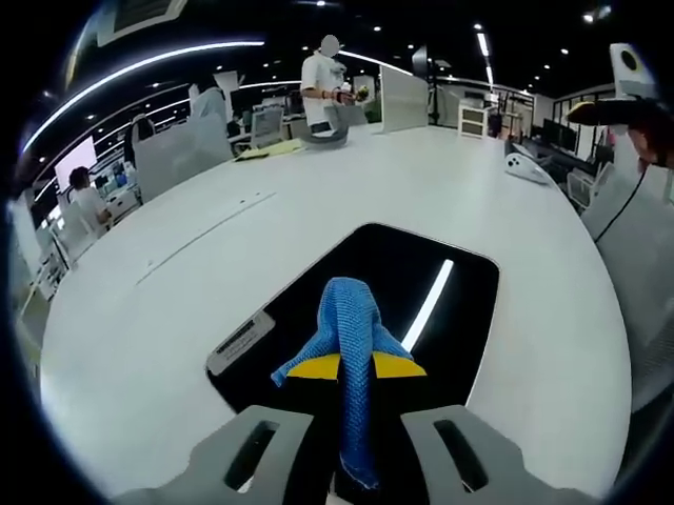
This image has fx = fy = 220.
[request] I'm checking: the point at (334, 97) further than 180 centimetres from the camera? Reply YES or NO.
[reply] NO
[request] How far do you reckon the point at (539, 231) is from the point at (253, 105) in cm?
[reply] 438.3 centimetres
[request] Find the cleaning cloth. Give the pixel, then the depth in cm. If it isn't there, say 'n/a'.
[reply] (351, 339), 11.1 centimetres
